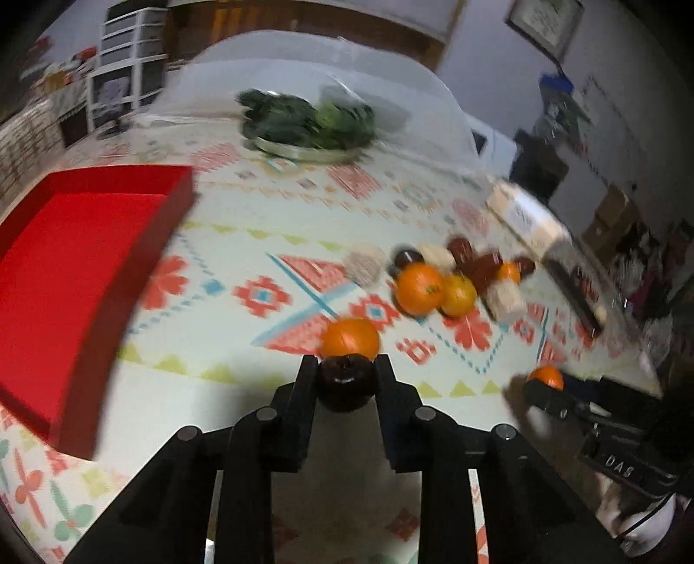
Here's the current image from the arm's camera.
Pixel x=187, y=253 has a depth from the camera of 0.174 m.
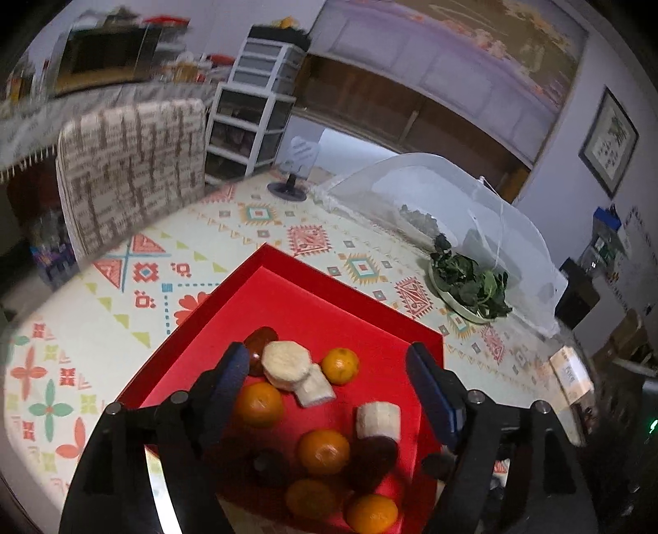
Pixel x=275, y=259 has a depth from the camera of 0.280 m.
